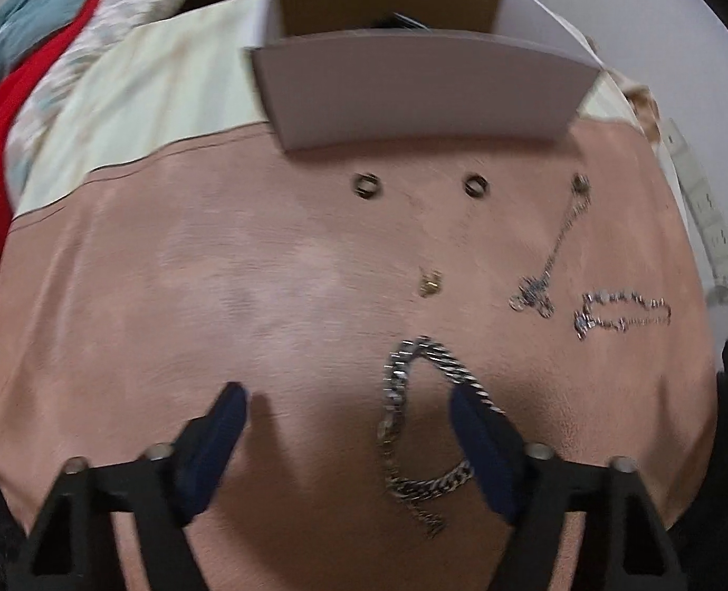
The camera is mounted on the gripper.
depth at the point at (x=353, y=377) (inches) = 5.2
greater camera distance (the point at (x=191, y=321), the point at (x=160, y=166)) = point at (x=160, y=166)
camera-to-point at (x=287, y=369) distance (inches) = 5.2
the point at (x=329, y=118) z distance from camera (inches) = 5.6
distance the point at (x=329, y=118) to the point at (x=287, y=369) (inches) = 4.7
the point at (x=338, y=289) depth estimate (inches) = 5.6
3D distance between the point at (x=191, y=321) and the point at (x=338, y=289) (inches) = 2.8
